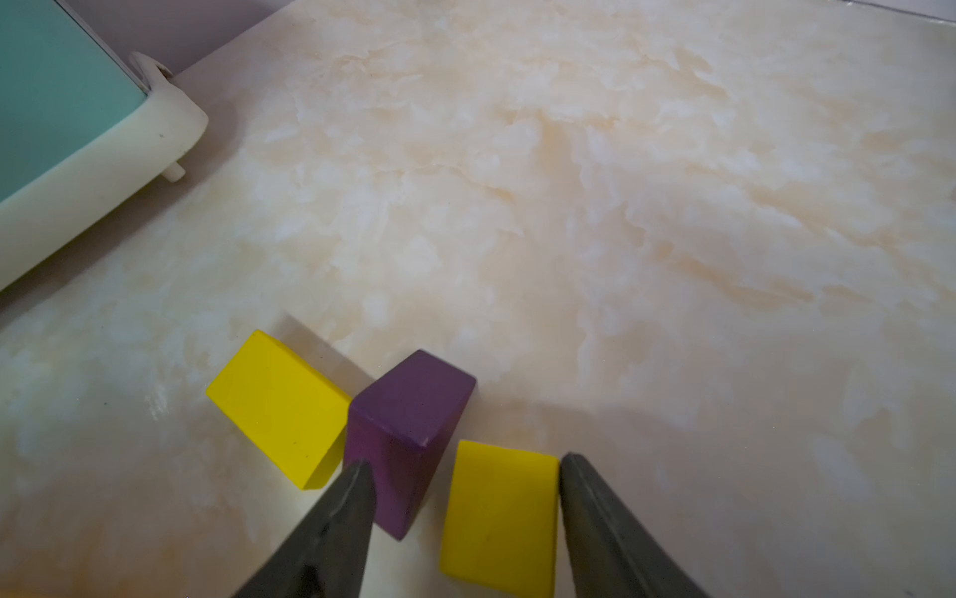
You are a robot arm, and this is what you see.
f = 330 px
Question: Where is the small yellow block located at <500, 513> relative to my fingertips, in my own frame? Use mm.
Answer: right: 9, down: 4 and back: 7

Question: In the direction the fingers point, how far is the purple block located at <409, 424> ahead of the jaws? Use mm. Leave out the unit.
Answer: 14

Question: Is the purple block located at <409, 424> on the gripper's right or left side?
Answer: left

